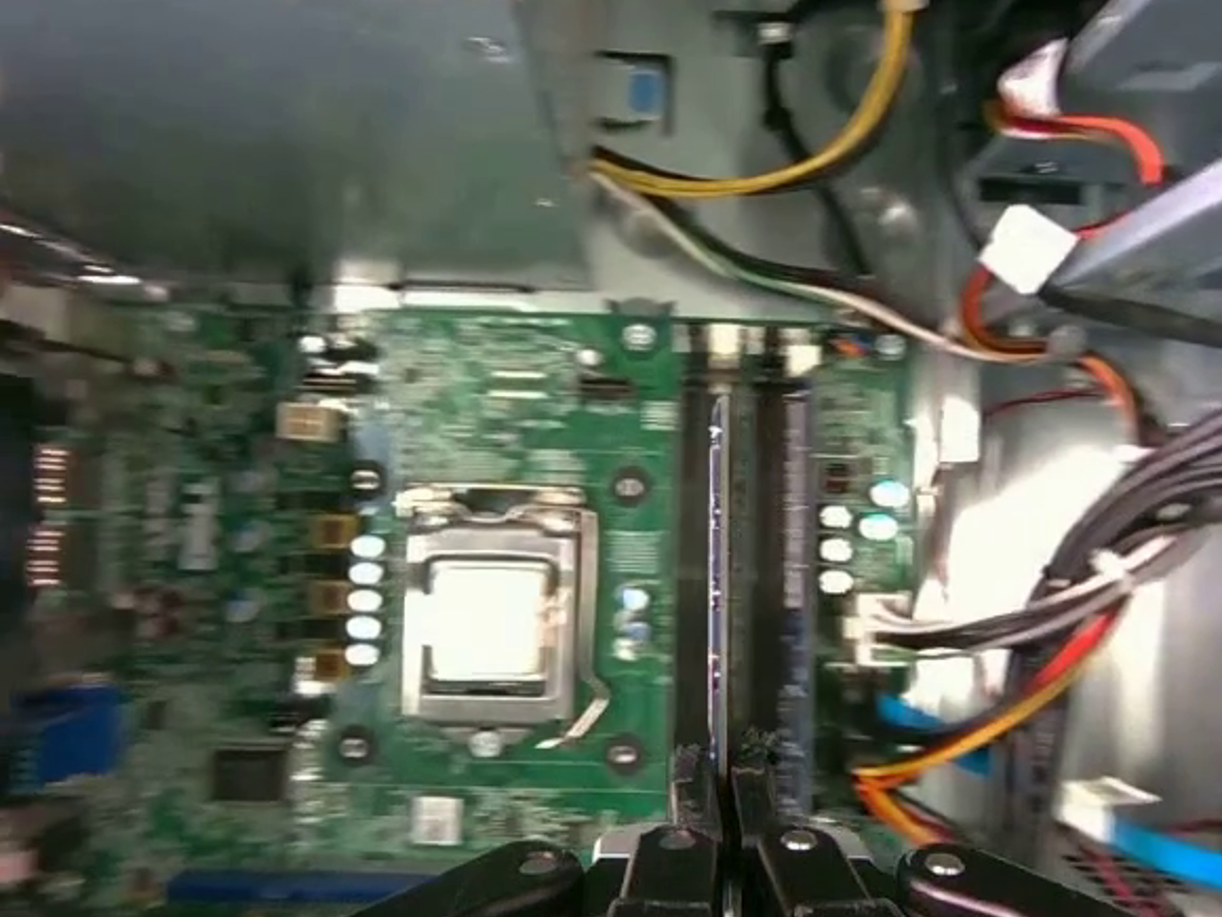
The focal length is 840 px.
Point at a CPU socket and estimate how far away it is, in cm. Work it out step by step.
Location: (502, 559)
Opposite edges: (501, 487), (503, 725)
Apparent size = √((503 − 501)² + (725 − 487)²) = 238 px
Physical size ≈ 6.6 cm
Depth = focal length × physical size / apparent size = 840 × 6.6 / 238 = 23.3 cm
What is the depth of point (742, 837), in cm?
10.8
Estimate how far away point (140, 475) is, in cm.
23.7
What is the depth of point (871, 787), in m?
0.208
